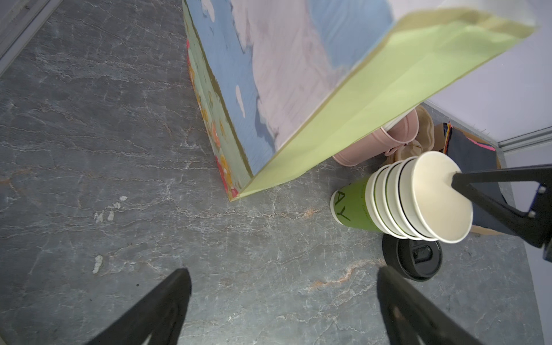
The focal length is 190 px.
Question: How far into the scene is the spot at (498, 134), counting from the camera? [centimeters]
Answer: 65cm.

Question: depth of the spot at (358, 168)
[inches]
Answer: The depth is 15in.

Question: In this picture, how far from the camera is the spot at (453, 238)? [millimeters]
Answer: Somewhere near 194mm.

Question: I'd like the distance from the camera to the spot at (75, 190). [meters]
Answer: Approximately 0.22m.

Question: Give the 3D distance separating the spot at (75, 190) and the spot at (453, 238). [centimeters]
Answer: About 41cm, straight-line.

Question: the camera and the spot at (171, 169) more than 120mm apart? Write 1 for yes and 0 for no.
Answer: 1

